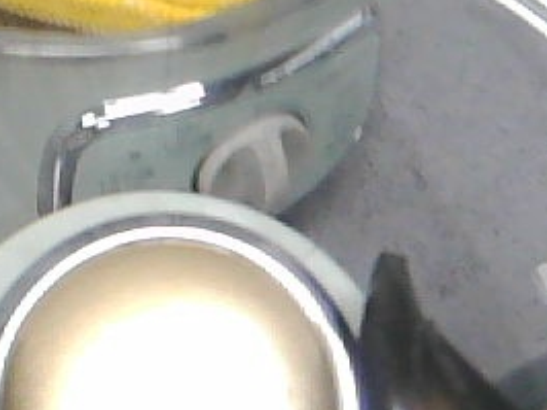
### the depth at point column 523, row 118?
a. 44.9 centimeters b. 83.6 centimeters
a

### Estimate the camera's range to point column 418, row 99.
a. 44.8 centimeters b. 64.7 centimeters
a

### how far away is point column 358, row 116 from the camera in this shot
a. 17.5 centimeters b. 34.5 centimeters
b

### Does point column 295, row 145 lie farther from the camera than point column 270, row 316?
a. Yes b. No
a

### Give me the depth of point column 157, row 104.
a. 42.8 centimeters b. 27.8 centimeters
b

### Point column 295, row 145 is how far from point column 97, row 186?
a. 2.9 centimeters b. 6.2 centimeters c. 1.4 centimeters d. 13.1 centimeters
b

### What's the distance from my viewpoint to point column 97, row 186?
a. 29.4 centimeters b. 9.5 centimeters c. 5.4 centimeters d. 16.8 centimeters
a

